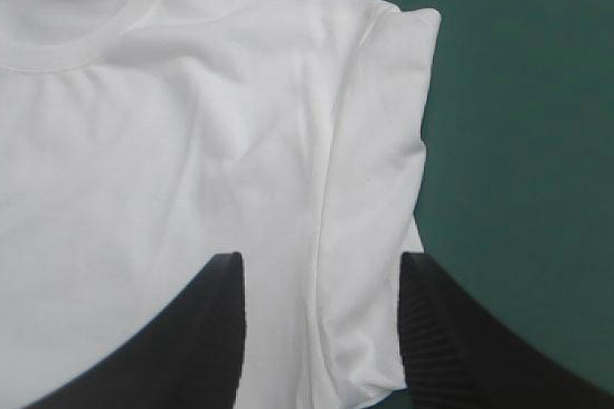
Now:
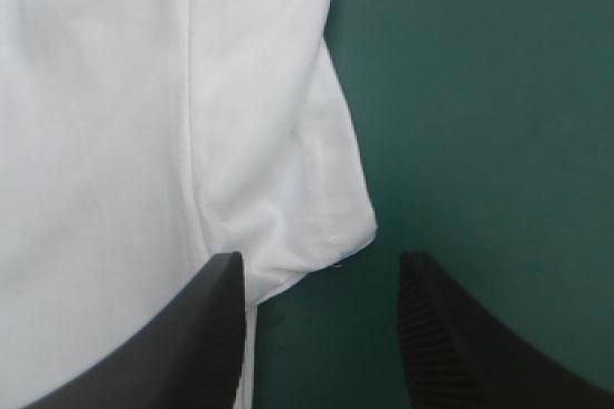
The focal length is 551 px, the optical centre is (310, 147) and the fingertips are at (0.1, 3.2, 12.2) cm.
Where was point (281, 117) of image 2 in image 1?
[381, 265]
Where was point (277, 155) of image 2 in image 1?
[375, 295]
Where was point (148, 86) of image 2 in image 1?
[288, 236]
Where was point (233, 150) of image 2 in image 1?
[346, 285]
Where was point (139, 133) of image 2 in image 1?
[277, 269]
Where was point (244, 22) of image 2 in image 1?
[361, 198]
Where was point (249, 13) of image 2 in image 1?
[365, 192]
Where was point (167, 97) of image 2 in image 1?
[302, 245]
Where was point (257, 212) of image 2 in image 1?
[357, 337]
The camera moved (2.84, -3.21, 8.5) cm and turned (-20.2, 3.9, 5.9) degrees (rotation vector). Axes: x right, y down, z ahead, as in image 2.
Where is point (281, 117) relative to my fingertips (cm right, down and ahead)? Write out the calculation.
Same point in image 1: (381, 265)
Lens distortion: small
Without the rotation = (381, 265) rotated by (20.2, -3.9, -5.9) degrees = (344, 63)
Disparity in x = 344 - 281 = 63 px
Pixels from centre = 344 - 310 = 34 px
Depth = (focal length · move right - pixels from centre · move ahead) / disparity = (551 · 2.84 - 34 · 8.5) / 63 = (1564.84 - 289) / 63 = 1275.84 / 63 = 20.3 cm
Right of the camera = (x - centre x) · depth / focal length = (281 - 310) · 20.3 / 551 = -1.1 cm
Down from the camera = (y - centre y) · depth / focal length = (117 - 147) · 20.3 / 551 = -1.1 cm
From the fingertips = (right, down, depth) - fingertips = (-1.1, -1.1, 20.3) - (0.1, 3.2, 12.2) = (-1.2, -4.3, 8.1) cm
Between the fingers? no
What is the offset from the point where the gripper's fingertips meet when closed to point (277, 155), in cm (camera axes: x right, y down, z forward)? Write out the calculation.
Same point in image 1: (375, 295)
Lens distortion: small
Without the rotation = (375, 295) rotated by (20.2, -3.9, -5.9) degrees = (340, 92)
Disparity in x = 340 - 277 = 63 px
Pixels from centre = 340 - 310 = 30 px
Depth = (focal length · move right - pixels from centre · move ahead) / disparity = (551 · 2.84 - 30 · 8.5) / 63 = (1564.84 - 255) / 63 = 1309.84 / 63 = 20.8 cm
Right of the camera = (x - centre x) · depth / focal length = (277 - 310) · 20.8 / 551 = -1.2 cm
Down from the camera = (y - centre y) · depth / focal length = (155 - 147) · 20.8 / 551 = 0.3 cm
From the fingertips = (right, down, depth) - fingertips = (-1.2, 0.3, 20.8) - (0.1, 3.2, 12.2) = (-1.3, -2.9, 8.6) cm
Between the fingers? no
